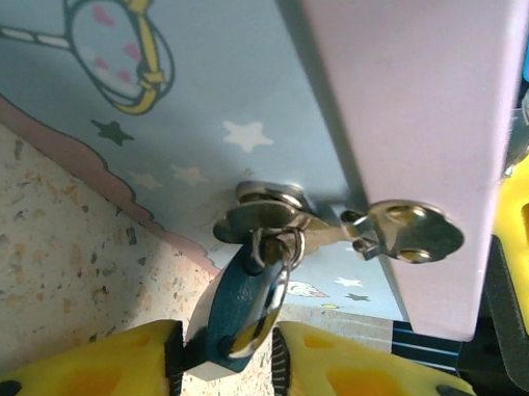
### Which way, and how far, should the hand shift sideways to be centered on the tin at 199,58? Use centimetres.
left: 0.3

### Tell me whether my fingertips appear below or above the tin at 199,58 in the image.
below

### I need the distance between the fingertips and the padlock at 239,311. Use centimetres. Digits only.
1.9

